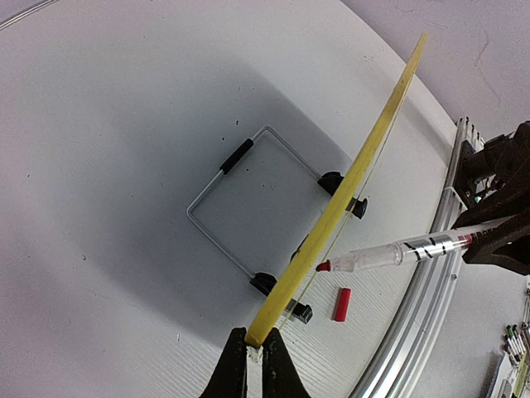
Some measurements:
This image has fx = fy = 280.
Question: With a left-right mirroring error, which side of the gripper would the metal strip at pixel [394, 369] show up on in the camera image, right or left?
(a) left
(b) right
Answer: (a)

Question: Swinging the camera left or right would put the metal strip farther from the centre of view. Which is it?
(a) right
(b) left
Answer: (b)

